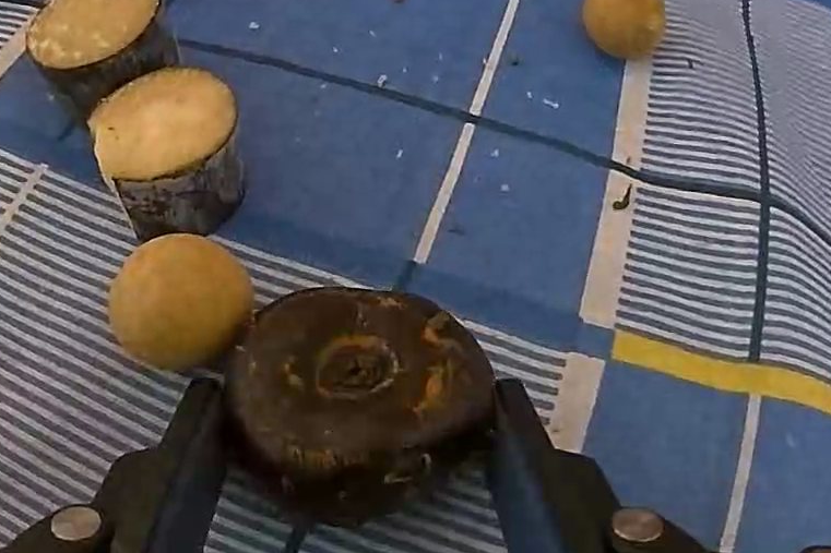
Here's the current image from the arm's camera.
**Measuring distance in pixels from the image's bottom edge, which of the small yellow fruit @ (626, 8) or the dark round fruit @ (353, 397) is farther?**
the small yellow fruit

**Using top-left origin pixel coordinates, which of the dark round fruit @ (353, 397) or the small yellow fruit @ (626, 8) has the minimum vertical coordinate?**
the small yellow fruit

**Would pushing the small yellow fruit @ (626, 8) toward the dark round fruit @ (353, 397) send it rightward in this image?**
no

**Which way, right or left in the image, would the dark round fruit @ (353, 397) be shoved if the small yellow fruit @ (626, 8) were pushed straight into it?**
left

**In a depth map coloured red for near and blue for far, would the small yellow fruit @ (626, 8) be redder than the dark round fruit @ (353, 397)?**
no

